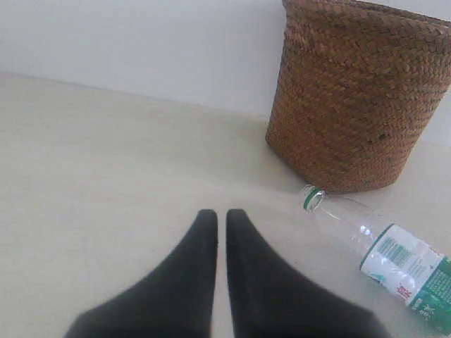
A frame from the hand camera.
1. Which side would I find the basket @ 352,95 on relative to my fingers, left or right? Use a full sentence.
With respect to the fingers, the basket @ 352,95 is located on the right.
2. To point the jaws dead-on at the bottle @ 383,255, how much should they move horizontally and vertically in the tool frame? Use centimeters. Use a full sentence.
To center the bottle @ 383,255 on the tool axis, the gripper moves 16.1 cm to the right and 15.0 cm down.
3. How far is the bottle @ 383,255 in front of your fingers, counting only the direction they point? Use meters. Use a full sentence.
Measured along the approach axis, the fingertips are short of the bottle @ 383,255 by 0.196 m.
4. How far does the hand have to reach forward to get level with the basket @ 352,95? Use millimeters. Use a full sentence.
The basket @ 352,95 lies ahead of the gripper tips, along the gripper axis, by 308 mm.
